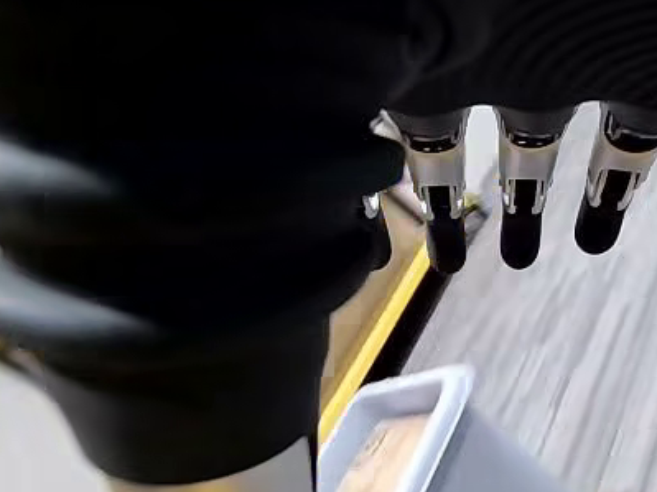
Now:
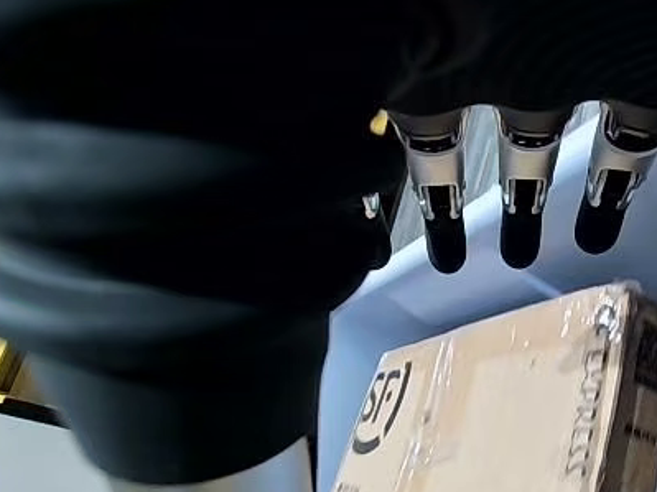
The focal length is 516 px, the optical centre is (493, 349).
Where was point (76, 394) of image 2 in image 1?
on the gripper
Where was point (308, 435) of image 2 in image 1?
on the gripper
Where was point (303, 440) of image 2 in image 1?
on the gripper
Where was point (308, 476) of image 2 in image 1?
on the gripper
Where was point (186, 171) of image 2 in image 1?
on the gripper
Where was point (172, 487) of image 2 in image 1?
on the gripper
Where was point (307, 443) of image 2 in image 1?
on the gripper
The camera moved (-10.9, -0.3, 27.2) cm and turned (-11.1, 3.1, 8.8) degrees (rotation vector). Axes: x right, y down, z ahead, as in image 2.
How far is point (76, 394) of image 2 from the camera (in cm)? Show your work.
Match in image 1: it moves with the camera, so can't triangulate
Estimated depth ≈ 5.3 cm
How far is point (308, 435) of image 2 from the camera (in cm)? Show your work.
Match in image 1: it moves with the camera, so can't triangulate
Estimated depth ≈ 6.8 cm
